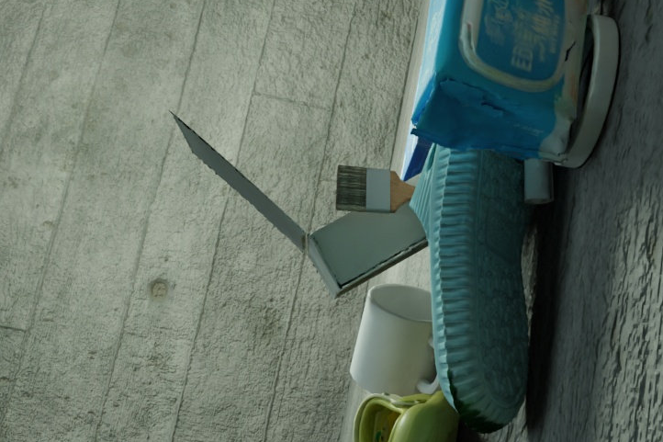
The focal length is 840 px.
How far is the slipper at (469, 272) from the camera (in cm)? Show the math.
Edges: (476, 151), (472, 429)
Real size parallel to the image plane ≈ 18.3 cm
Apparent size = √((476 - 472)² + (429 - 151)²) = 278 px
Distance from the camera = focal length · real size / apparent size = 840 · 18.3 / 278 = 55.3 cm
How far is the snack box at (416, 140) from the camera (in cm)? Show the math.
Edges: (423, 64), (405, 180)
Real size parallel to the image plane ≈ 17.8 cm
Apparent size = √((423 - 405)² + (180 - 64)²) = 117 px
Distance from the camera = focal length · real size / apparent size = 840 · 17.8 / 117 = 127.8 cm
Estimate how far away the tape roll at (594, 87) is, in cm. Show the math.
Edges: (611, 17), (574, 168)
Real size parallel to the image plane ≈ 9.4 cm
Apparent size = √((611 - 574)² + (168 - 17)²) = 155 px
Distance from the camera = focal length · real size / apparent size = 840 · 9.4 / 155 = 50.9 cm
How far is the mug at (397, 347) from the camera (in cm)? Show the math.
Edges: (392, 284), (392, 395)
Real size parallel to the image plane ≈ 11.4 cm
Apparent size = 395 - 284 = 111 px
Distance from the camera = focal length · real size / apparent size = 840 · 11.4 / 111 = 86.3 cm
